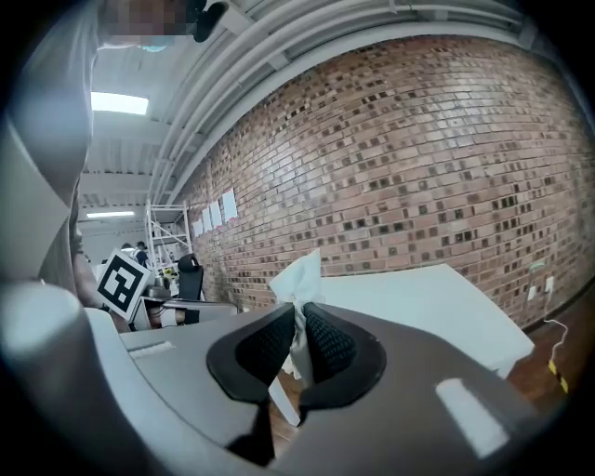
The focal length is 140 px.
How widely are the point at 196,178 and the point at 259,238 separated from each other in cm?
159.3

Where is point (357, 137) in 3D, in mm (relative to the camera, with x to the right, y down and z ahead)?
(333, -567, 676)

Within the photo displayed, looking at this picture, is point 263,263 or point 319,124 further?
point 263,263

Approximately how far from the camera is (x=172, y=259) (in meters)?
2.08

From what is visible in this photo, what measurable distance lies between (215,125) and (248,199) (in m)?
1.32

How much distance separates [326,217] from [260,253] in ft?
2.05

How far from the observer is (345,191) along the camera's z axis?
752mm

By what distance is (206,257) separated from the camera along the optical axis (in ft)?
5.46

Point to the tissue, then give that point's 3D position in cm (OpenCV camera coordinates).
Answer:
[300,279], at (0.1, 3.3, 10.3)

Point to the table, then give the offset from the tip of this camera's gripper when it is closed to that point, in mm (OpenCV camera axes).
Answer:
[417,302], offset (390, 165, 242)

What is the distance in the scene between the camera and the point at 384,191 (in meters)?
0.65

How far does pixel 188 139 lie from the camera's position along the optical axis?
1.30 m

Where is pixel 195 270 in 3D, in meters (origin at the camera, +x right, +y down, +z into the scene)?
(-0.967, 0.322, 1.113)

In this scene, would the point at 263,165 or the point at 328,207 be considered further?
the point at 263,165

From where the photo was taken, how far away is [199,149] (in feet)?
5.34

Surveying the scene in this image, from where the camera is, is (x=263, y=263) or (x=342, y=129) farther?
(x=263, y=263)

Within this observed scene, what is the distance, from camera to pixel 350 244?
2.519 feet

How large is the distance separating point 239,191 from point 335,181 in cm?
88.2

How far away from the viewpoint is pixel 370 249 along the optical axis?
2.337 feet
